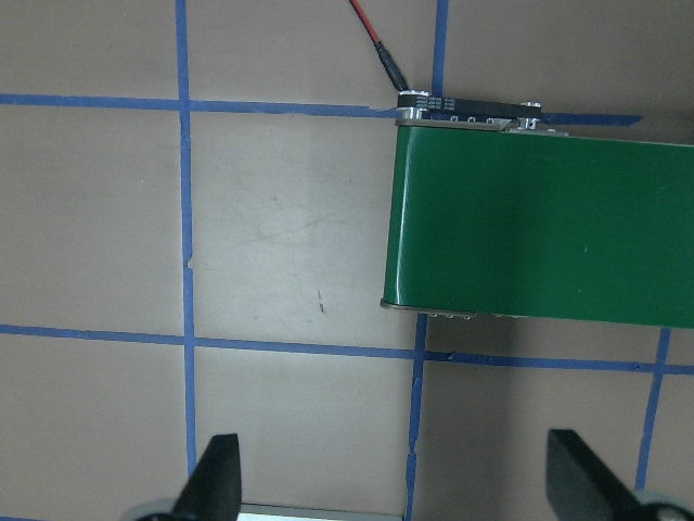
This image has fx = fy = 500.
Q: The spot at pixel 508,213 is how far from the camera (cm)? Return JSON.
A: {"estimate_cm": 41.2}
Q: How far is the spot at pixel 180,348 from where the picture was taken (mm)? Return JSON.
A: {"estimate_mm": 530}
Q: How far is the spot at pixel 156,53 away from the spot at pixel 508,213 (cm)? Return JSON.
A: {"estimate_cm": 35.3}
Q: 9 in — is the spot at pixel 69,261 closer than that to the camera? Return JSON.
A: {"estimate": false}
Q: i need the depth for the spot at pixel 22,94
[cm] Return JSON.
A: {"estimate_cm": 48.7}
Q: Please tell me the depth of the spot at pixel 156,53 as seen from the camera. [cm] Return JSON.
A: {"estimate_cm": 47.1}
